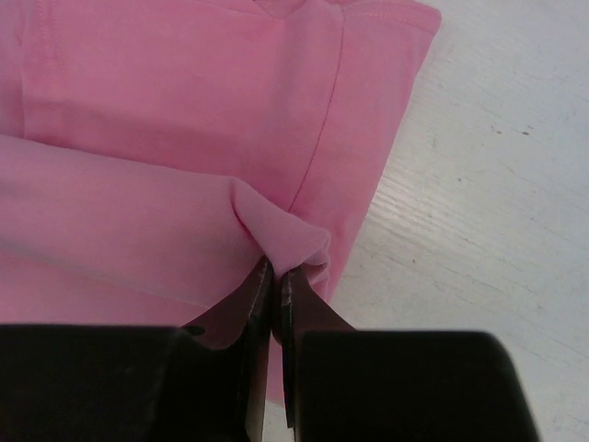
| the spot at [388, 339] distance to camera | 3.4 cm |
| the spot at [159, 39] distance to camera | 19.8 cm |
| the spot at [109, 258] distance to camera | 15.8 cm |
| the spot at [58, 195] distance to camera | 15.5 cm |
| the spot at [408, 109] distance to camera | 20.6 cm |
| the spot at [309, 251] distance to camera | 13.2 cm |
